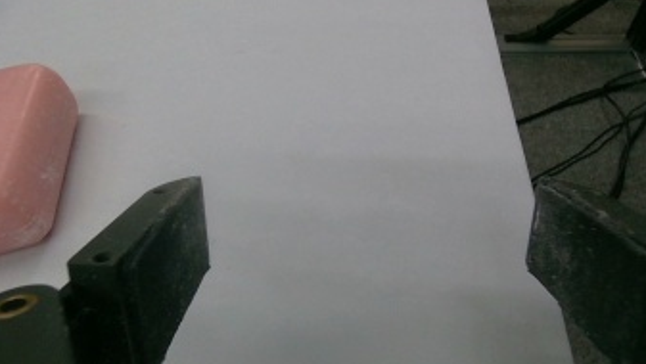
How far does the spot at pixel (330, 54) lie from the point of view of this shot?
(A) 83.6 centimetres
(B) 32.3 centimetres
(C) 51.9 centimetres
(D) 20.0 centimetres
D
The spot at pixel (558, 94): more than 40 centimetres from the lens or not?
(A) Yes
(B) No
A
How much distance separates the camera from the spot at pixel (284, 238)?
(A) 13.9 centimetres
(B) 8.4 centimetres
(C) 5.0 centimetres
A
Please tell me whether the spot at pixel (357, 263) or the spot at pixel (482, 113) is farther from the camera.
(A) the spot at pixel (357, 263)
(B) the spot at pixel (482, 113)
B
